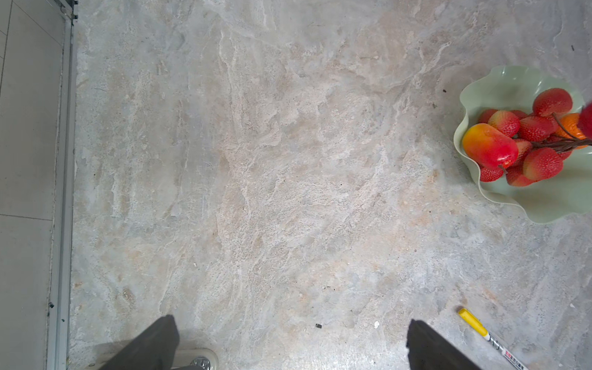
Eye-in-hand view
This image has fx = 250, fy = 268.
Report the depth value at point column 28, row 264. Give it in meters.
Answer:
About 0.345 m.
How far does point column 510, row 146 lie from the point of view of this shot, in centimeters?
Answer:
36.6 cm or so.
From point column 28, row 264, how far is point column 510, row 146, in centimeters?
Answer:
Around 71.0 cm, point to point.
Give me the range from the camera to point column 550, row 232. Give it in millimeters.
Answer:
Point column 550, row 232 sits about 402 mm away.
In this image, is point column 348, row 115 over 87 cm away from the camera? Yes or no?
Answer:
No.
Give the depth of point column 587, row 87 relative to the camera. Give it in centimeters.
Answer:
Approximately 46.2 cm.
